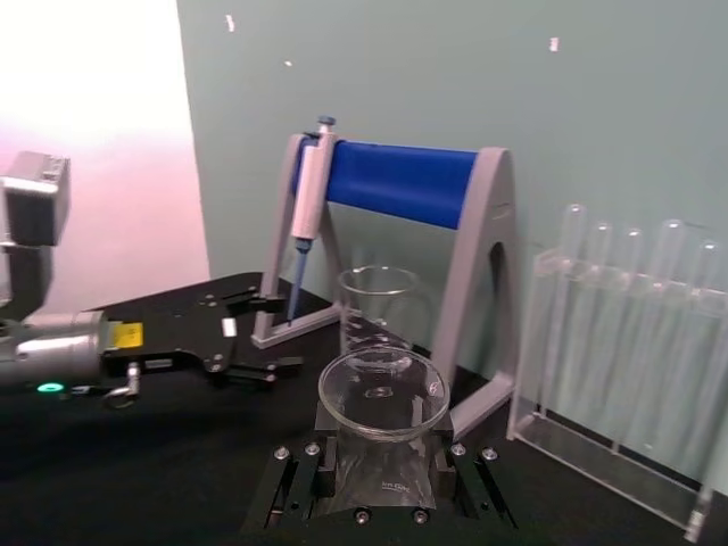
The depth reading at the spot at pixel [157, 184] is 94 cm.
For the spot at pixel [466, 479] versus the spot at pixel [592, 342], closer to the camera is the spot at pixel [466, 479].
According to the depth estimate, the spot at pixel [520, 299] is 46 cm from the camera.
